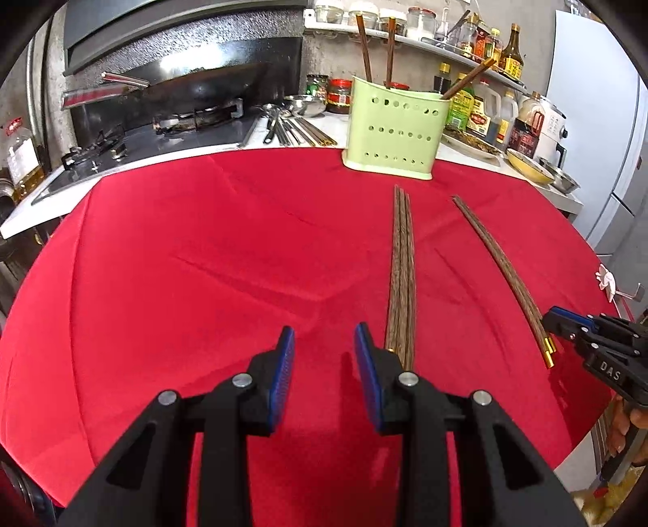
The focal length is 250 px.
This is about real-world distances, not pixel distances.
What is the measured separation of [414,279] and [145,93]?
0.575 meters

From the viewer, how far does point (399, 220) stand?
253 mm

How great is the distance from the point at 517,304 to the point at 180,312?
0.976 ft

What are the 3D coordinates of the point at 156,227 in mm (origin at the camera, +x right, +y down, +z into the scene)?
(-182, -50, 225)

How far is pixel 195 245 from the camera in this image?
0.211 m

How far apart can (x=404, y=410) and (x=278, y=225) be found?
0.205 meters

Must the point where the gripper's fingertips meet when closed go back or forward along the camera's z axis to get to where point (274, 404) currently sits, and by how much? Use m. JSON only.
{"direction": "back", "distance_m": 0.061}

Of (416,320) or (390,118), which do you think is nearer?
(416,320)

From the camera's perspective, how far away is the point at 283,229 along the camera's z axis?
0.234 metres

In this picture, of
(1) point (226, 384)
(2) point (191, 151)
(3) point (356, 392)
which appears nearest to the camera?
(1) point (226, 384)

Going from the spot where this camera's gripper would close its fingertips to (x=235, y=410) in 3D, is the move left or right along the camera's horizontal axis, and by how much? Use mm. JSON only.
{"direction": "left", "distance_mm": 26}

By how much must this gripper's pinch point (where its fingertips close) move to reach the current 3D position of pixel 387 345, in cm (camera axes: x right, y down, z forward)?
(4.2, 1.3, 2.5)

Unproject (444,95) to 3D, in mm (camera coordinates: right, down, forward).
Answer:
(166, -245, 250)

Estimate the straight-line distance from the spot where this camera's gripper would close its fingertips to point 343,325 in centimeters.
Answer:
4.0

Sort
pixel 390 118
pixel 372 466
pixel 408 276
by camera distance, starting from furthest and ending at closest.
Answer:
1. pixel 390 118
2. pixel 408 276
3. pixel 372 466

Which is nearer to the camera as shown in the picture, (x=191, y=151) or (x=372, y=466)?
(x=372, y=466)

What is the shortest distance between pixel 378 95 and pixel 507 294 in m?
0.279

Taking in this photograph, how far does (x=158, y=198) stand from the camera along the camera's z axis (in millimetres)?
267

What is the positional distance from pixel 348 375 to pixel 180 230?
0.210 meters

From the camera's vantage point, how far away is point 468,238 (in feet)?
0.821

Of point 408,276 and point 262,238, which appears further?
point 262,238

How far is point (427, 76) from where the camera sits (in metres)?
0.610

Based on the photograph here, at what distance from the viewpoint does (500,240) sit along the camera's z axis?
0.257 m

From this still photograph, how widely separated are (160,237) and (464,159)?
0.618m

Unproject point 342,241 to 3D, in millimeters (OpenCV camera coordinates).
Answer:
(17, -30, 227)

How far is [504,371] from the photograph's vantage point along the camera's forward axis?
0.471 feet

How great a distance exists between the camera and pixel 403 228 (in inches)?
9.63
